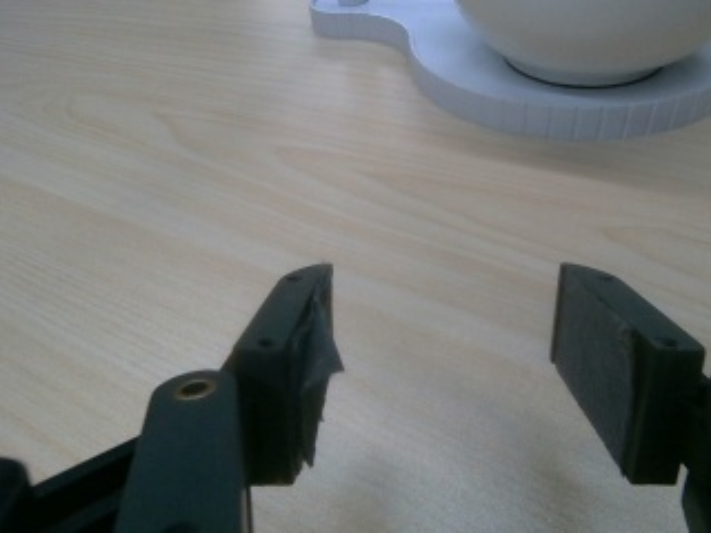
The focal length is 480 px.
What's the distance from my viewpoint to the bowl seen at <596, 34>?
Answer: 16.8 centimeters
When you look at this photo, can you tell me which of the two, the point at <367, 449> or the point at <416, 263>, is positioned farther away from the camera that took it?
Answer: the point at <416, 263>
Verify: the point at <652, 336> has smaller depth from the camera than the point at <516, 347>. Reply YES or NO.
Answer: YES
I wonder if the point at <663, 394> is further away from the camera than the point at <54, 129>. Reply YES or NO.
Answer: NO
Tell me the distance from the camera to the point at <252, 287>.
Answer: 17.7 centimeters
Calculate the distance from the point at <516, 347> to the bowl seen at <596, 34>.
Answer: 12.0 centimeters
